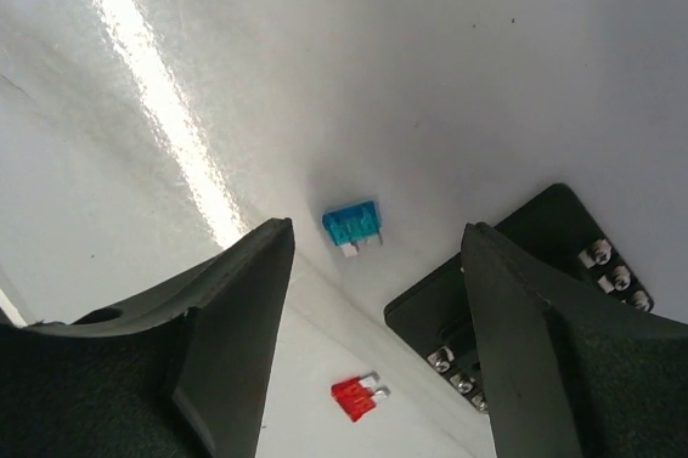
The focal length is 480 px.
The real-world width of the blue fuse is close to 1.8 centimeters.
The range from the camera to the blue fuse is 16.9 centimeters.
